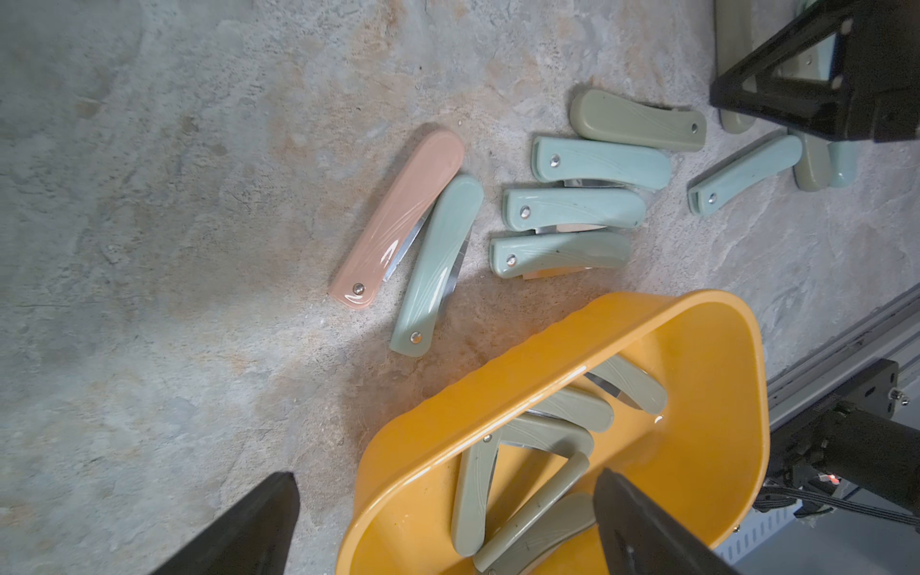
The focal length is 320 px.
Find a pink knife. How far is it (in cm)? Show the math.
Position in the image: (397, 220)
Endpoints: (343, 303), (454, 132)
Size in pixels = √((454 − 343)² + (303 − 132)²) = 204 px
Physical size ≈ 9.6 cm
Depth = focal length × physical size / size in pixels = 320 × 9.6 / 204 = 15.1 cm
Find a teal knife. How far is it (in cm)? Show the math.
Position in the image: (437, 265)
Endpoints: (417, 258), (452, 270)
Size in pixels = √((452 − 417)² + (270 − 258)²) = 37 px
Physical size ≈ 2.0 cm
Depth = focal length × physical size / size in pixels = 320 × 2.0 / 37 = 17.3 cm
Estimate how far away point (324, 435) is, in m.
0.18
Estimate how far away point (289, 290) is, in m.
0.16
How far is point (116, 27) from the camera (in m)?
0.12
